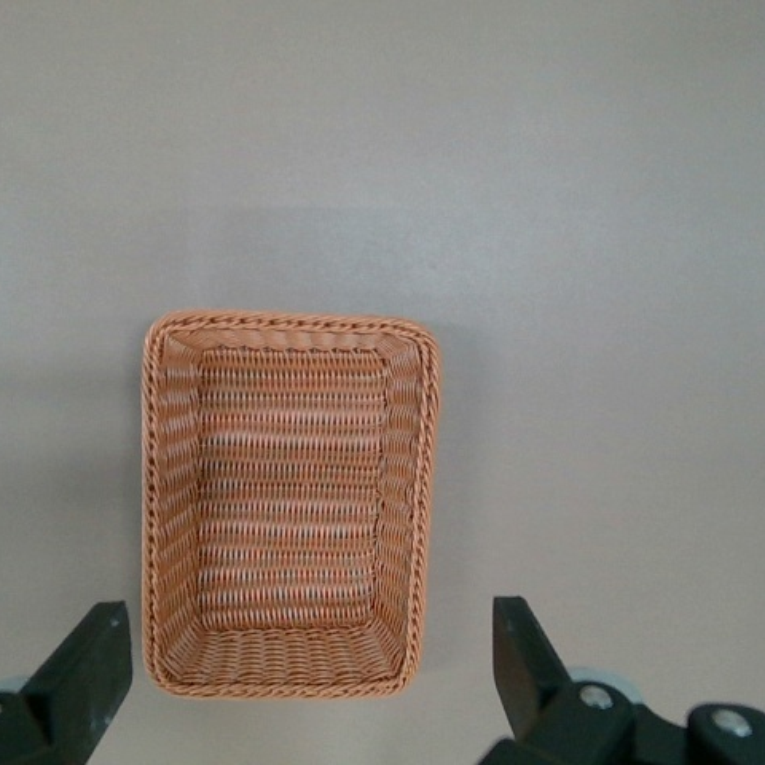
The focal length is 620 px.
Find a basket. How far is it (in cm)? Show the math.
Location: (290, 423)
Edges: (282, 695), (292, 314)
Apparent span = √((292 − 282)² + (695 − 314)²) = 381 px
True span ≈ 33.6 cm
Depth = focal length × true span ÷ apparent span = 620 × 33.6 ÷ 381 = 54.7 cm
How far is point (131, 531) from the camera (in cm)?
57.8
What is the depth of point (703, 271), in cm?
57.7
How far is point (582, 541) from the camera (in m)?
0.605
